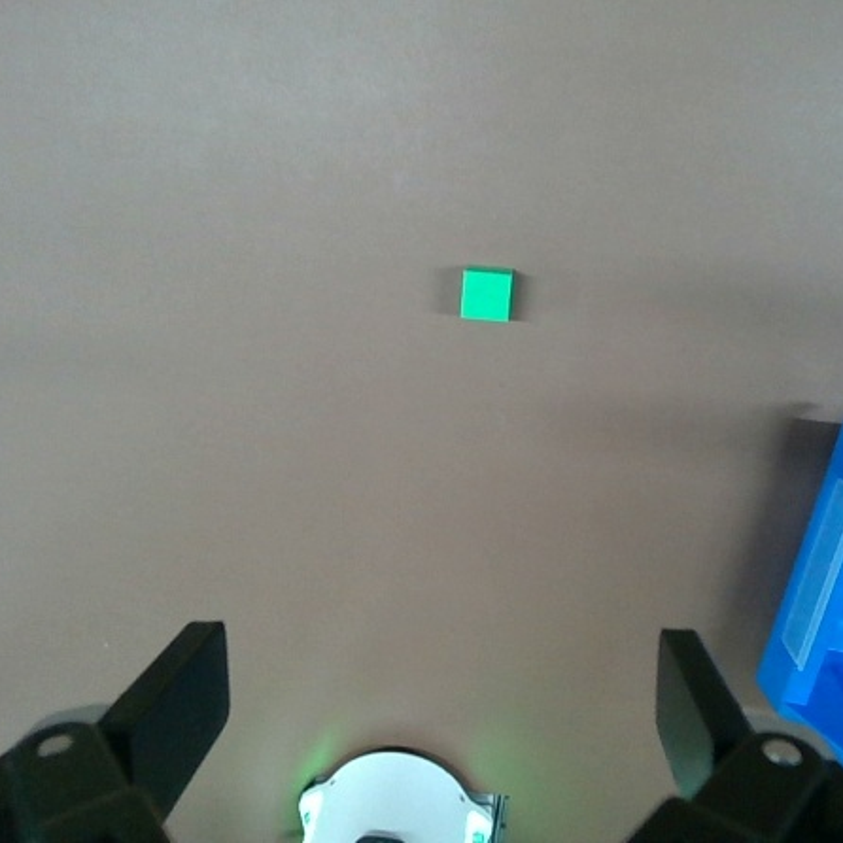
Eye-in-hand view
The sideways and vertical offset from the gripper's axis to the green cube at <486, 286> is 7 mm to the right and 110 mm up.
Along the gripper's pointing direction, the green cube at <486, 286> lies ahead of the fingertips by 383 mm.
